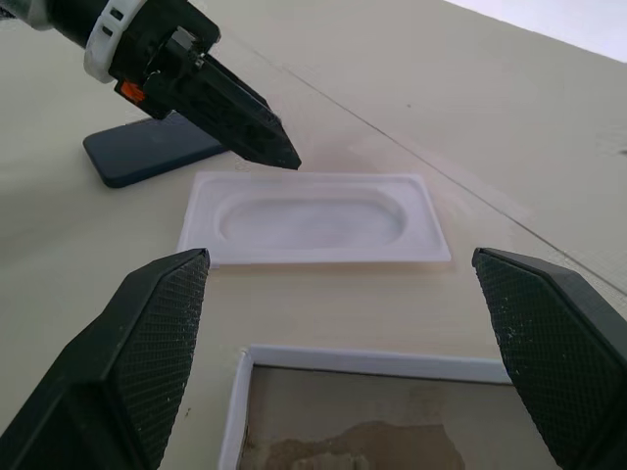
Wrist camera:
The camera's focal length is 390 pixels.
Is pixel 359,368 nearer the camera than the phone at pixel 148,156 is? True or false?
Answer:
true
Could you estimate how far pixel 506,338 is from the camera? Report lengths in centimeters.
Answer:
approx. 8.5 centimeters
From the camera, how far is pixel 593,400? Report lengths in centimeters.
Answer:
approx. 6.0 centimeters
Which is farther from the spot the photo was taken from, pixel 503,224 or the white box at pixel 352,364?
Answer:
pixel 503,224
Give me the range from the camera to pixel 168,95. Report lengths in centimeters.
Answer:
approx. 21.3 centimeters
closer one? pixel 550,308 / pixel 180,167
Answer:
pixel 550,308
